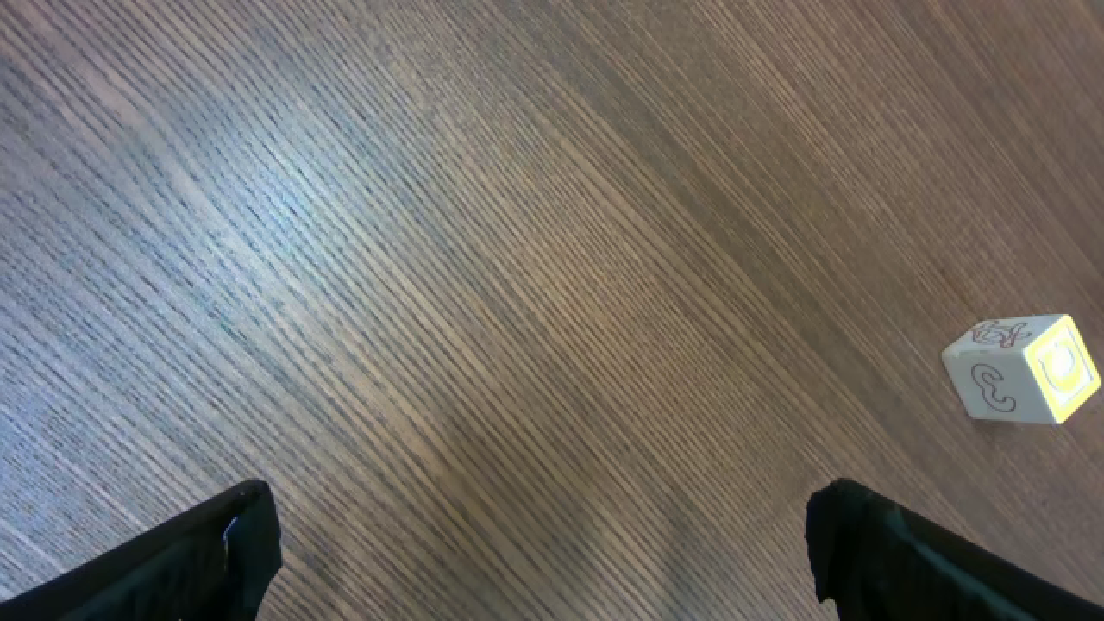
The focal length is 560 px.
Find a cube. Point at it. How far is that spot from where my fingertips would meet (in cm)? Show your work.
Where the fingertips would meet: at (549, 510), depth: about 9.5 cm
Cube: at (1018, 363), depth: about 19.5 cm
Forward = object depth - fingertip depth = 19.5 - 9.5 = 10.0 cm
Right of the fingertips: about 16.5 cm
Down from the fingertips: about -1.6 cm
Distance = sqrt(forward^2 + right^2 + down^2) = sqrt(10.0^2 + 16.5^2 + (-1.6)^2) = 19.4 cm
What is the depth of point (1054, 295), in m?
0.250
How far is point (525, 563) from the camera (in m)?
0.163
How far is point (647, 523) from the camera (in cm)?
17.6
